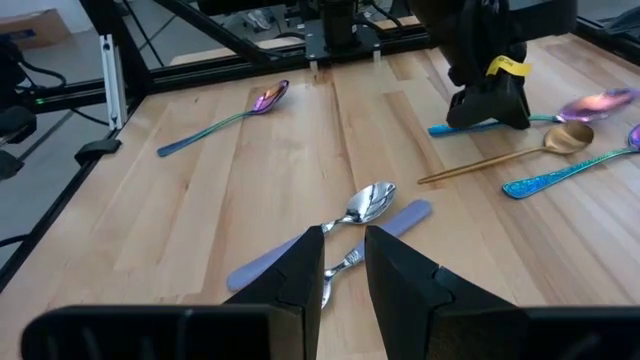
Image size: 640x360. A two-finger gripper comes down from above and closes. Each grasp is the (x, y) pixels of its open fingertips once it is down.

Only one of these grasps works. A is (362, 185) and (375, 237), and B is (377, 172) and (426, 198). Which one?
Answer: A

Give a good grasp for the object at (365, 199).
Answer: [[346, 193], [391, 226]]

